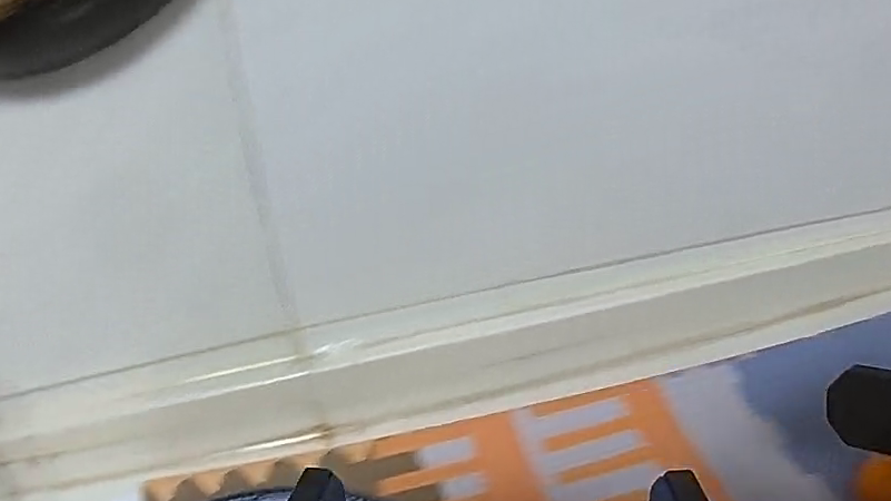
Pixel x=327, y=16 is 8.5 inches above the work surface.
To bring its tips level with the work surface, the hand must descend 6.3 inches.
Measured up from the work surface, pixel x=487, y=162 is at 5.2 inches.
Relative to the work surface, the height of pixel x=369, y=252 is 3.6 inches.
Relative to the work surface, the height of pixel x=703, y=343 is 0.0 inches.
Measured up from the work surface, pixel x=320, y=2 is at 8.8 inches.
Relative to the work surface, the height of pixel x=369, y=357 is 1.4 inches.
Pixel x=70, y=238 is 5.4 inches above the work surface.
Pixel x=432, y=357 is 1.2 inches above the work surface.
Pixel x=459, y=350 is 1.2 inches above the work surface.
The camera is 10.4 inches above the work surface.
